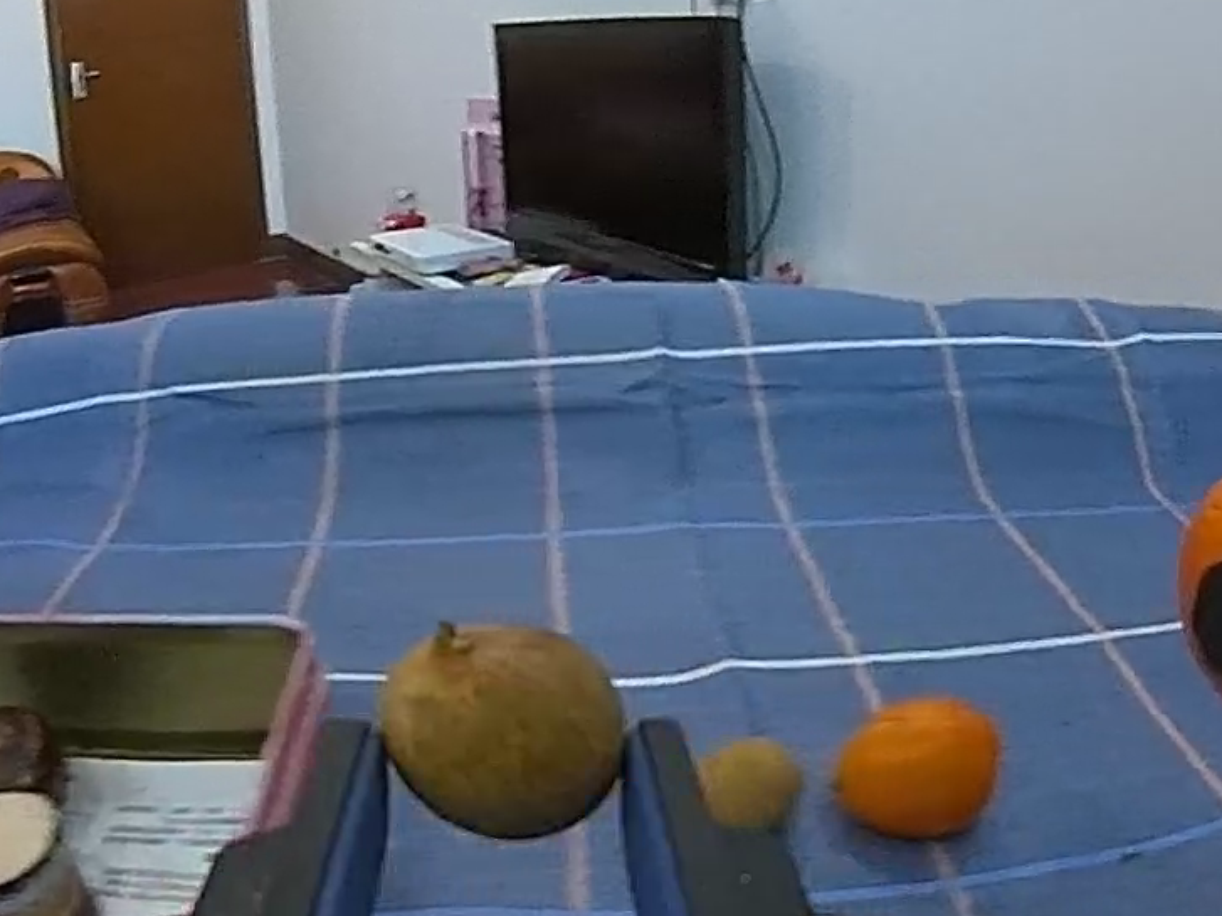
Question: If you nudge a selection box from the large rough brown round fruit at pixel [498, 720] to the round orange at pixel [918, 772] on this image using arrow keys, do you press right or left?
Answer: Right

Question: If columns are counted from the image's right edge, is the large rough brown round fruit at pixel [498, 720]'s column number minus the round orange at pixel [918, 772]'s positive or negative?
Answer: Positive

